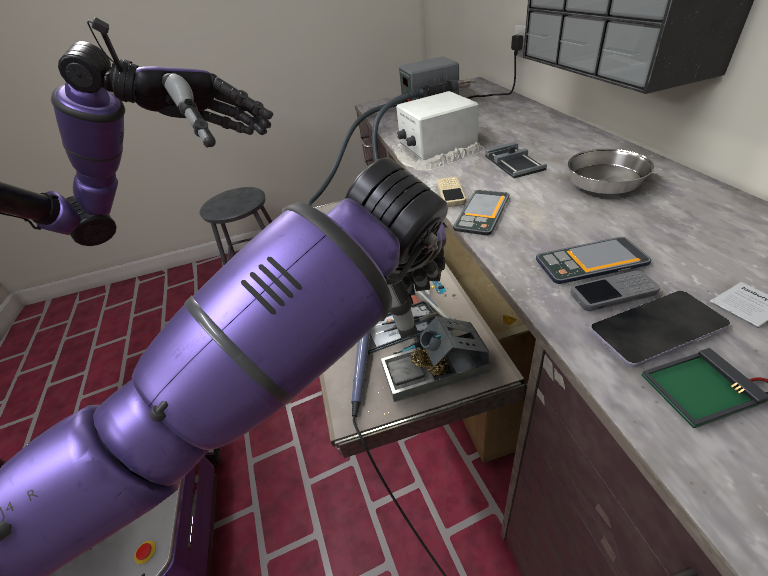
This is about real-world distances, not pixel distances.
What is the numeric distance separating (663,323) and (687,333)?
2.7cm

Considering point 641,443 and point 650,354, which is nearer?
point 641,443

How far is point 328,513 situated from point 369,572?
0.652ft

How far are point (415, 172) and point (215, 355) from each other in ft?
2.517

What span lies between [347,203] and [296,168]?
1949 millimetres

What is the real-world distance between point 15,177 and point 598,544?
8.516ft

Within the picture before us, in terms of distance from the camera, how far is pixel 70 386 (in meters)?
1.702

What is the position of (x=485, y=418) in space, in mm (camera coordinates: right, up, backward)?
(275, -354, -1048)

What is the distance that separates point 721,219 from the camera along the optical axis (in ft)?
2.135

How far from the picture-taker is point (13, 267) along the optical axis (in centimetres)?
209.6

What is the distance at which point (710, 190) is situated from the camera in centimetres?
71.9

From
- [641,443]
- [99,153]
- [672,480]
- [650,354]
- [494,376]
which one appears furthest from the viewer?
[99,153]

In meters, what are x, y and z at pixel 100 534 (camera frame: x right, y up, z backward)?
(-0.205, -0.178, -0.279)

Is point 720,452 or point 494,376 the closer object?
point 720,452

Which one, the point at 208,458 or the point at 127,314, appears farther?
the point at 127,314

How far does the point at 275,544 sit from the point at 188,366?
3.594 feet

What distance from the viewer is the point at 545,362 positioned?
0.534m

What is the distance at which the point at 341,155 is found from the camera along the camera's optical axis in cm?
129.9

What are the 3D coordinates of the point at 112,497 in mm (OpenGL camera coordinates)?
(-190, -147, -270)

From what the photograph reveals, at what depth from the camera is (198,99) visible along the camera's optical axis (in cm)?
98.9

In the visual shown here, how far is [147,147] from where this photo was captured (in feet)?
6.280

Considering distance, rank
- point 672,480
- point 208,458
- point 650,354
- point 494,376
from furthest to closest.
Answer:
1. point 208,458
2. point 494,376
3. point 650,354
4. point 672,480

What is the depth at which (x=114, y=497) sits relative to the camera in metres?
0.271
